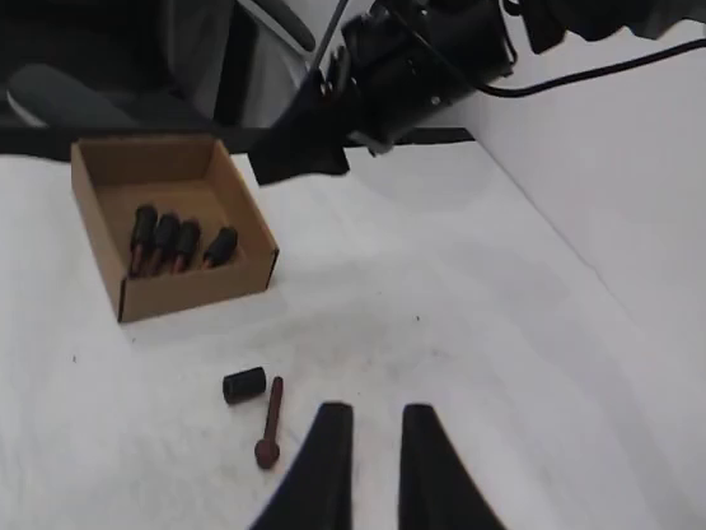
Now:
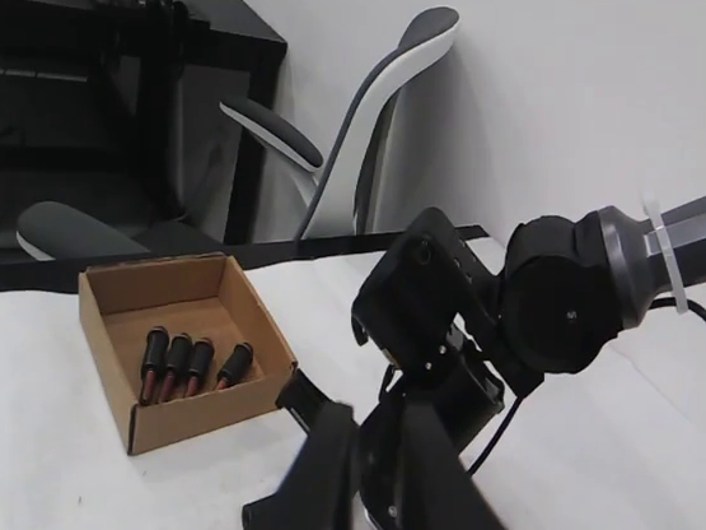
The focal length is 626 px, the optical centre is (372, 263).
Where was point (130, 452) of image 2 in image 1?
[120, 320]
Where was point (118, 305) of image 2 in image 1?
[110, 178]
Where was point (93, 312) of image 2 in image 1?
[85, 184]
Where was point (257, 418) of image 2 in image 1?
[240, 299]
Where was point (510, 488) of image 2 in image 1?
[464, 379]
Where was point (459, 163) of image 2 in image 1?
hidden
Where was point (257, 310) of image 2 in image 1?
[244, 197]
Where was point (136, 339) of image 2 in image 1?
[126, 214]
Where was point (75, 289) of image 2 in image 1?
[68, 159]
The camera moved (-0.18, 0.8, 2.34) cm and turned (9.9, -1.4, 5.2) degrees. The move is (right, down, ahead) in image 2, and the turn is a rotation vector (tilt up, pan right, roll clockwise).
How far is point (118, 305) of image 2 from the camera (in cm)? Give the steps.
Match in image 1: (110, 178)
Lens distortion: small
With the camera's turn undone = (110, 178) rotated by (-9.9, 1.4, -5.2) degrees = (127, 310)
Shift in x = 127 - 118 = 9 px, too small to triangulate
Estimated depth ≈ 53.2 cm
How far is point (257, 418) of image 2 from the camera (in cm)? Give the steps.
Match in image 1: (240, 299)
Lens distortion: small
With the camera's turn undone = (240, 299) rotated by (-9.9, 1.4, -5.2) degrees = (261, 421)
Shift in x = 261 - 257 = 4 px, too small to triangulate
Estimated depth ≈ 46.6 cm
